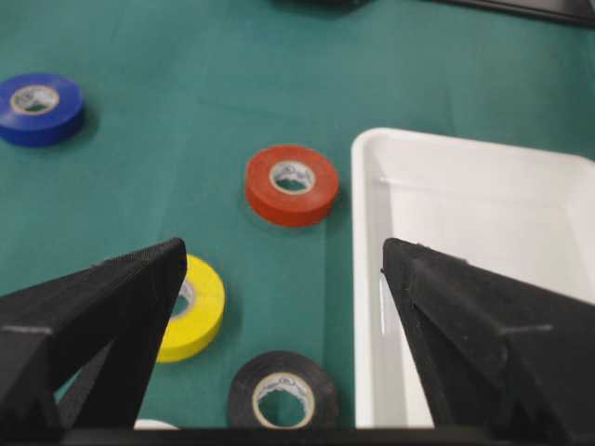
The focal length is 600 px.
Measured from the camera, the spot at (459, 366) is 12.3 cm away.
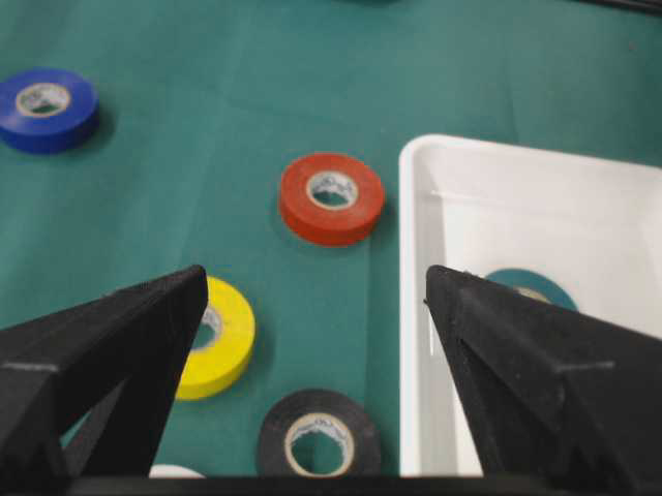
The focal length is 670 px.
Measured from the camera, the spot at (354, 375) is 39.7 cm away.
